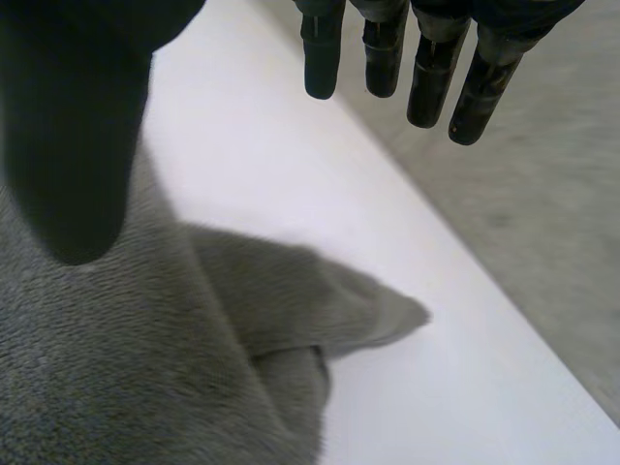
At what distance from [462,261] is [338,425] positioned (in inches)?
13.19

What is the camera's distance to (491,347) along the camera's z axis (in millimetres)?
517

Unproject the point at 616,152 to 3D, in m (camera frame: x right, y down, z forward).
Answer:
(0.401, -0.099, 0.488)

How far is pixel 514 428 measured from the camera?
46.3 centimetres

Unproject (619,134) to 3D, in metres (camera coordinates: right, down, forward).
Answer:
(0.400, -0.122, 0.483)

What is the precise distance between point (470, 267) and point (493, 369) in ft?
0.505

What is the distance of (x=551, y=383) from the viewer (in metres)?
0.533

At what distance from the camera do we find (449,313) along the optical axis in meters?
0.512

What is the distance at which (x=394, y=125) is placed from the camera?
2.197 feet

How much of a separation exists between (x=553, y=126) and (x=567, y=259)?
19.0 cm

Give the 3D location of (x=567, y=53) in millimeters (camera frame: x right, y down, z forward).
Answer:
(345, -233, 501)

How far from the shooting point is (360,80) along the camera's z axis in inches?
27.30

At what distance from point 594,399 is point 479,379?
0.745 feet

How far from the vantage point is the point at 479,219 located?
2.004 feet

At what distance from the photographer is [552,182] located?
0.539m

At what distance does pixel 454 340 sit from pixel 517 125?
0.323m

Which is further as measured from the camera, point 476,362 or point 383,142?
point 383,142

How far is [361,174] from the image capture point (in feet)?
1.907

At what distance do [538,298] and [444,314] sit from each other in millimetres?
186
